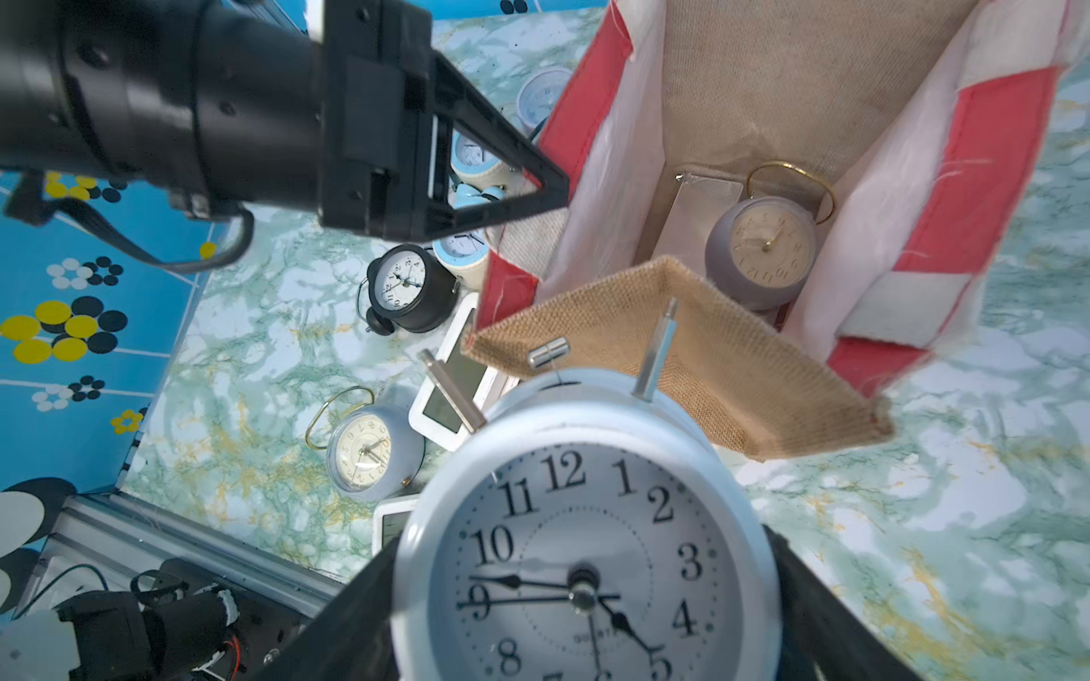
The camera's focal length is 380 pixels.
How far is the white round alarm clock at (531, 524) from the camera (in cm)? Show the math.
Physical size ≈ 7.4 cm
Endpoints: (407, 524), (759, 524)
Size in pixels = 759 - 407 = 352 px
Distance from the camera = focal length · physical size / size in pixels = 380 · 7.4 / 352 = 8.0 cm
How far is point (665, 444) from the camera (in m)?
0.078
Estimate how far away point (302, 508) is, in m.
0.415
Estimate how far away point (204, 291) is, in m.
0.536
